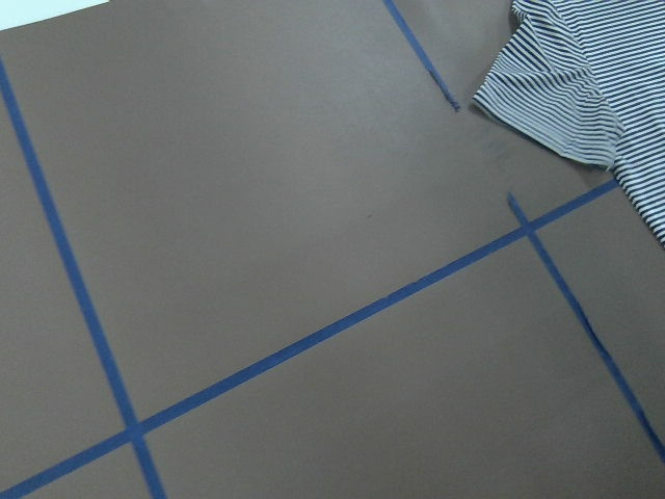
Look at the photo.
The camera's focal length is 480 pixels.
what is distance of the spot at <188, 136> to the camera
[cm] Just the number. 46.4
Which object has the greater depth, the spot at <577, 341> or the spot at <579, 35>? spot at <579, 35>
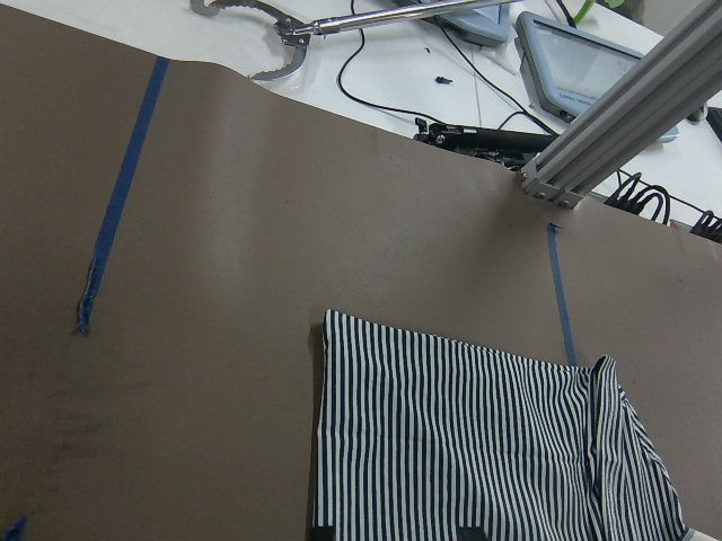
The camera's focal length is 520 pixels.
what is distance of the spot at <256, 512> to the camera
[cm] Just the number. 31.9
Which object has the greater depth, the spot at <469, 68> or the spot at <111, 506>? spot at <469, 68>
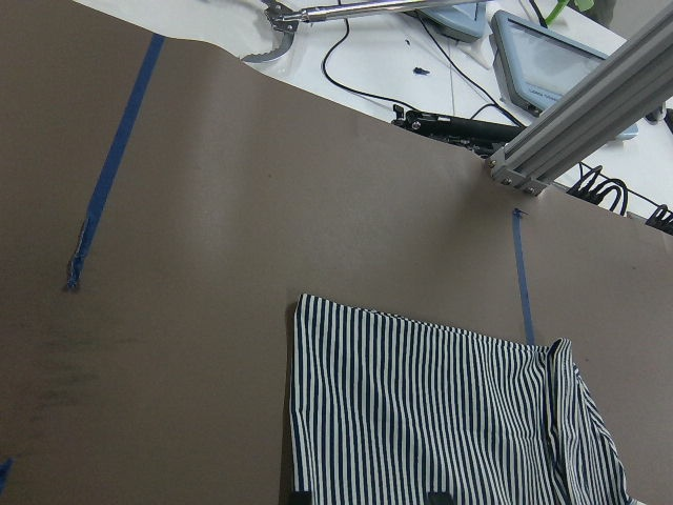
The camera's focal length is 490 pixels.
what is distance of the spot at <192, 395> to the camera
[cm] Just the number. 32.6
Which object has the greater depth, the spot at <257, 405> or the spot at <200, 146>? spot at <200, 146>
